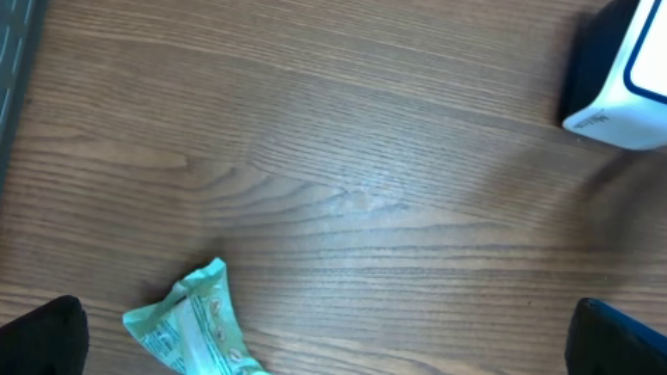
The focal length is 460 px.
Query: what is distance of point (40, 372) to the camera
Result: 3.0 inches.
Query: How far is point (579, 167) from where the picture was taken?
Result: I'd estimate 16.5 inches.
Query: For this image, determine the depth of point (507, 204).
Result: About 16.0 inches from the camera.
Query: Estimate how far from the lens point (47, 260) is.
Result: The camera is 13.6 inches from point (47, 260).
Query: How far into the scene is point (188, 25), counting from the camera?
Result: I'd say 14.6 inches.
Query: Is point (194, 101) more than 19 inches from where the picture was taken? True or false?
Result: False.
